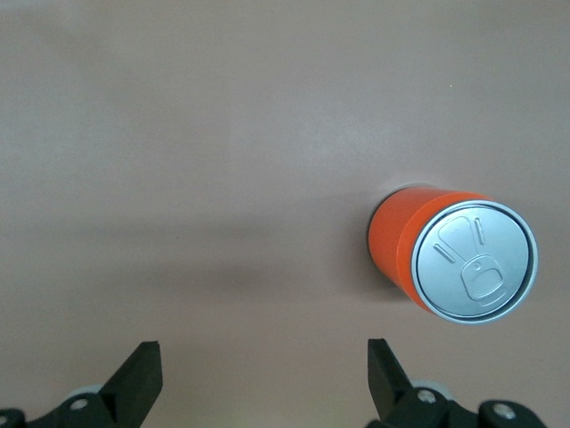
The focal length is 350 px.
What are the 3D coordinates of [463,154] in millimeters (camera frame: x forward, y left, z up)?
(627, -321, 108)

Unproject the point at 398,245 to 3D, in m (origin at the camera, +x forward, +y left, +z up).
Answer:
(0.483, -0.156, -0.044)

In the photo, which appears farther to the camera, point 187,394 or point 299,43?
point 187,394

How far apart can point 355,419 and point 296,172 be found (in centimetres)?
50.8

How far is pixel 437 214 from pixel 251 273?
352mm

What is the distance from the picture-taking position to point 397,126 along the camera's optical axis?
621mm

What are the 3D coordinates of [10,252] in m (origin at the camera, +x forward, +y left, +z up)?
(0.651, 0.511, -0.071)

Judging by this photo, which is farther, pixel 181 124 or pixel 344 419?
pixel 344 419

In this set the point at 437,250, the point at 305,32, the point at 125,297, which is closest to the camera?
the point at 437,250

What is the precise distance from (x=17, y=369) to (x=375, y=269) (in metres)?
0.720

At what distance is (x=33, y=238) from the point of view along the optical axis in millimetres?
648

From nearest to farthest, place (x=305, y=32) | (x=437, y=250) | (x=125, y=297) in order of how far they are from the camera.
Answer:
(x=437, y=250)
(x=305, y=32)
(x=125, y=297)

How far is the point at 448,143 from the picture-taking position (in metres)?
0.625

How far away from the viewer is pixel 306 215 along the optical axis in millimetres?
643

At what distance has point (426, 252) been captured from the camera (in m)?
0.442

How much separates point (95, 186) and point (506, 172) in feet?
2.445

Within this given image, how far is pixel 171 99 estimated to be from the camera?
615 mm

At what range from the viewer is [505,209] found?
43.7 centimetres

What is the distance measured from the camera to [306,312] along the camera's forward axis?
0.668m

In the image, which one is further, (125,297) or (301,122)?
(125,297)

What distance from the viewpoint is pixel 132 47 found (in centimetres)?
60.4

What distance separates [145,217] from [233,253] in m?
0.173

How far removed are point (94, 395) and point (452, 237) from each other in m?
0.427
